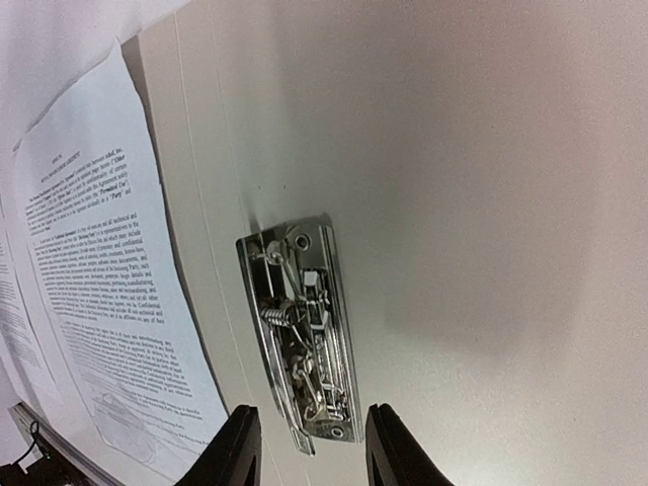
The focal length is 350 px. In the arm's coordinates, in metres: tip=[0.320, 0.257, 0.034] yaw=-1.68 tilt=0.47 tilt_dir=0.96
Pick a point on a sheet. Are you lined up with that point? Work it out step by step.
Sheet: at (91, 218)
Where the gripper would land: (352, 362)
Gap right in the image ≈ -0.159 m
Gap up in the image ≈ 0.047 m
Image right, in the arm's axes = (cos(yaw), sin(yaw)) = (cos(-1.68), sin(-1.68)) = (-0.109, -0.994)
Image up, in the arm's axes = (-sin(yaw), cos(yaw)) = (0.994, -0.109)
Move = gap right × image right + gap up × image up = -0.159 × (-0.109, -0.994) + 0.047 × (0.994, -0.109) = (0.064, 0.153) m
Target = tip + move = (0.320, 0.257) + (0.064, 0.153) = (0.384, 0.410) m
Distance to move = √(0.064² + 0.153²) = 0.166 m
Lined up (within 0.02 m)? 0.166 ≥ 0.02, so no
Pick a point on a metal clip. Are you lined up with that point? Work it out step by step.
Metal clip: at (289, 262)
Where the gripper would land: (352, 362)
Gap right in the image ≈ -0.022 m
Gap up in the image ≈ 0.038 m
Image right, in the arm's axes = (cos(yaw), sin(yaw)) = (cos(-1.68), sin(-1.68)) = (-0.109, -0.994)
Image up, in the arm's axes = (-sin(yaw), cos(yaw)) = (0.994, -0.109)
Move = gap right × image right + gap up × image up = -0.022 × (-0.109, -0.994) + 0.038 × (0.994, -0.109) = (0.040, 0.018) m
Target = tip + move = (0.320, 0.257) + (0.040, 0.018) = (0.360, 0.275) m
Distance to move = √(0.040² + 0.018²) = 0.044 m
Lined up (within 0.02 m)? 0.044 ≥ 0.02, so no
